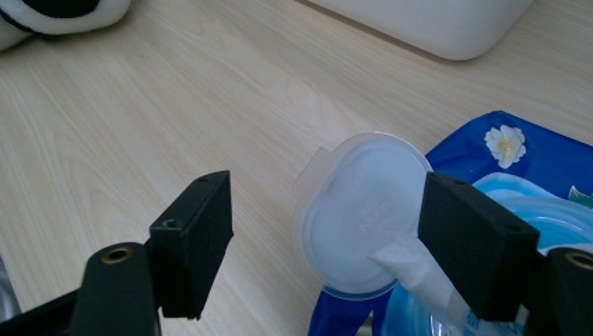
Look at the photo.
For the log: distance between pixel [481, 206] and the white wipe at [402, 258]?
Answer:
Approximately 6.7 centimetres
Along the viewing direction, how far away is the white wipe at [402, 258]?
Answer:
Approximately 13.4 centimetres
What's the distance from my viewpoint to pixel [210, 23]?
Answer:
Approximately 33.1 centimetres
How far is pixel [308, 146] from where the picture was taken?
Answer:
Approximately 23.5 centimetres
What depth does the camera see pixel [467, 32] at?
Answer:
Approximately 23.6 centimetres
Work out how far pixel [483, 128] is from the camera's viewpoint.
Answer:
Approximately 16.7 centimetres
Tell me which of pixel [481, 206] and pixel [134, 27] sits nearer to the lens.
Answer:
Pixel [481, 206]
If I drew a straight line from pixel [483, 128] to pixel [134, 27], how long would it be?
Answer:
Approximately 36.2 centimetres
